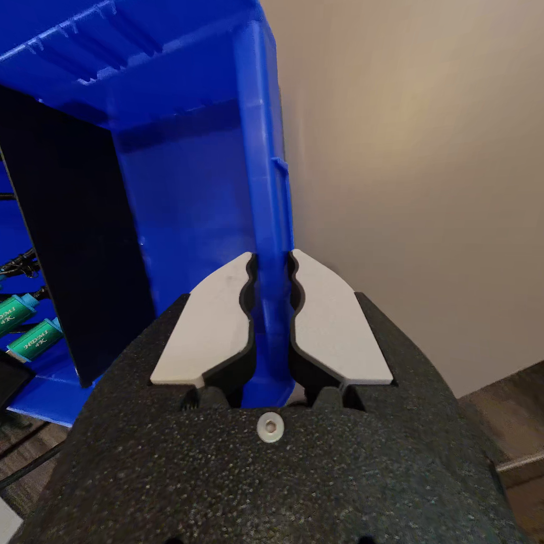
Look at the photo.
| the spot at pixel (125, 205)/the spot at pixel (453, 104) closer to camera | the spot at pixel (453, 104) |
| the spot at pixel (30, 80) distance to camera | 5.2 in |
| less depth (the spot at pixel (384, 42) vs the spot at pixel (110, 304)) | the spot at pixel (384, 42) |
